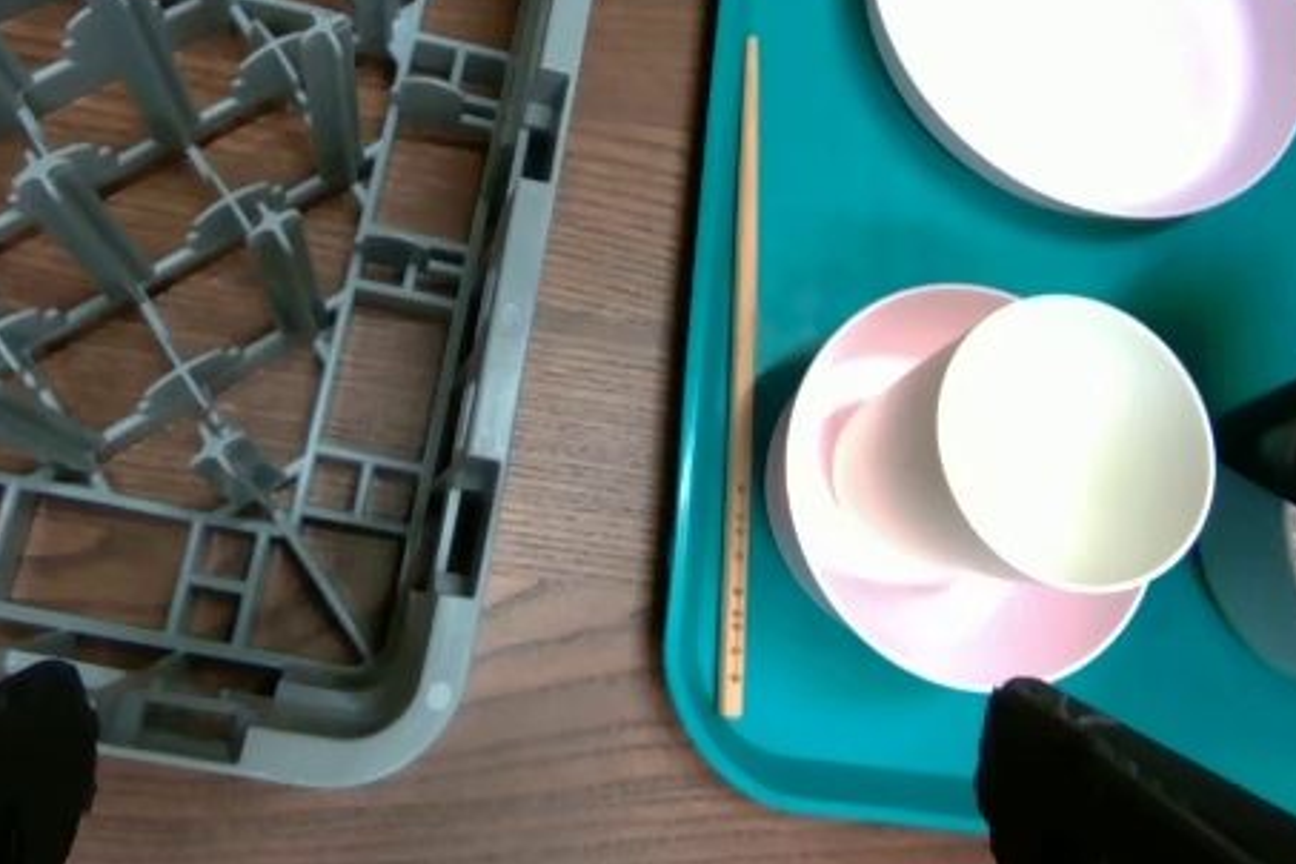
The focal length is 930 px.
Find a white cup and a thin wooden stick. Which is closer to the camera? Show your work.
White cup: pixel (1025, 459), depth ≈ 23.1 cm
Thin wooden stick: pixel (739, 507), depth ≈ 30.5 cm
Compare the depths: 23.1 < 30.5
Closer: white cup
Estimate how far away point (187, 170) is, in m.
0.30
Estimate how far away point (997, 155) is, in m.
0.34
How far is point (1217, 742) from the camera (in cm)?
31.8
